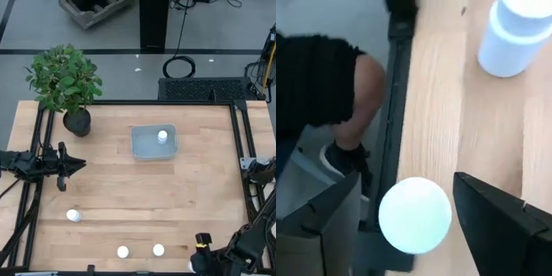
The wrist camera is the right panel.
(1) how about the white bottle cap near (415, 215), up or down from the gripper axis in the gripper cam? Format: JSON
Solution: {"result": "down"}
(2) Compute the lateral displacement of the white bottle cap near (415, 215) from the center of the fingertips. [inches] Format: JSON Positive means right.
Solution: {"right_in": 0.2}
